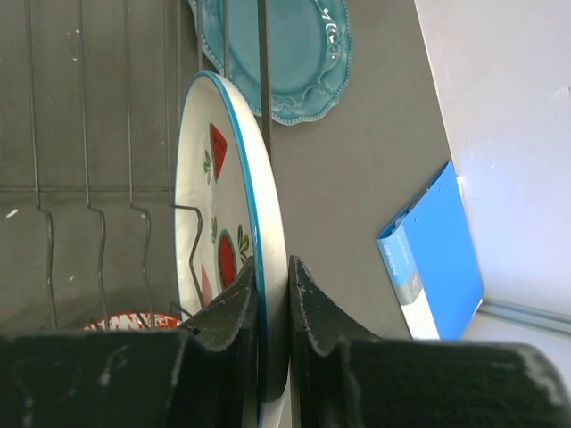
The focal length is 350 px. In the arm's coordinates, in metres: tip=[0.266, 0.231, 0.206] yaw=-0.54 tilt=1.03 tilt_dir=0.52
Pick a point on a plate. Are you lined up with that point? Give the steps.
Plate: pixel (310, 33)
Spot straight below the gripper: (135, 235)
Error right in the image ≈ 0.185 m
Error up in the image ≈ 0.222 m
Image right, in the arm's axes = (cos(yaw), sin(yaw)) = (cos(-0.54), sin(-0.54)) = (0.858, -0.514)
Image up, in the arm's axes = (-sin(yaw), cos(yaw)) = (0.514, 0.858)
Move = error right × image right + error up × image up = 0.185 × (0.858, -0.514) + 0.222 × (0.514, 0.858) = (0.273, 0.095) m
Goal = tip + move = (0.266, 0.231) + (0.273, 0.095) = (0.539, 0.326) m
Length of the move = √(0.273² + 0.095²) = 0.289 m
Lined up (within 0.02 m)? 0.289 ≥ 0.02, so no
